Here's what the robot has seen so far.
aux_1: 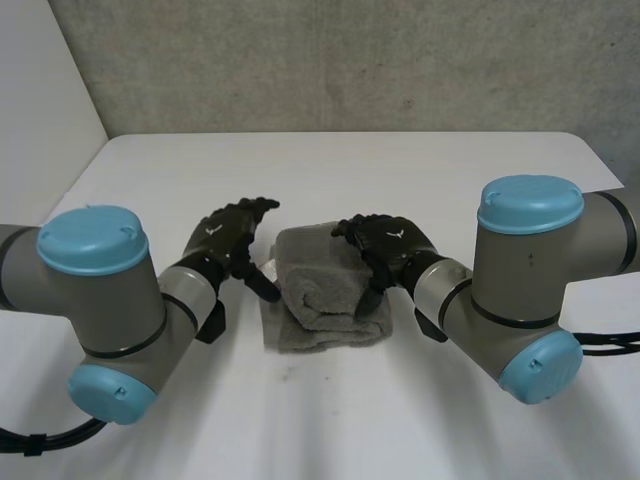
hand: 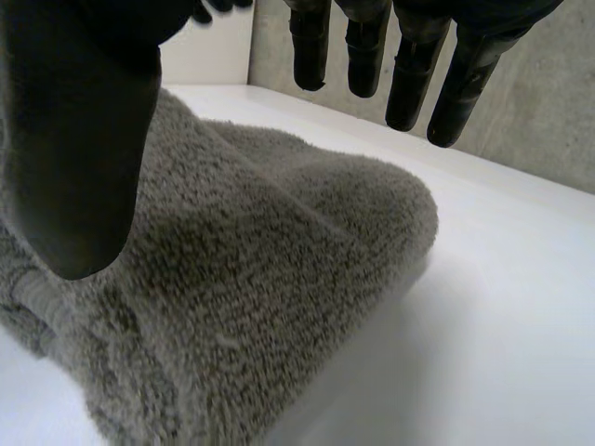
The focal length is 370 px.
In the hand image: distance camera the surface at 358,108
The camera is 737 mm from the surface at 358,108.
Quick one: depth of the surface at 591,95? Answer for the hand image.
Roughly 496 mm from the viewpoint.
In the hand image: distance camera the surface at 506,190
About 487 mm from the camera.
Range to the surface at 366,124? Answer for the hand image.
Looks like 698 mm.
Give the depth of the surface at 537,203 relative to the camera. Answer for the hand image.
About 461 mm.
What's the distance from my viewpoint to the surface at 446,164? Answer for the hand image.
547 mm from the camera.
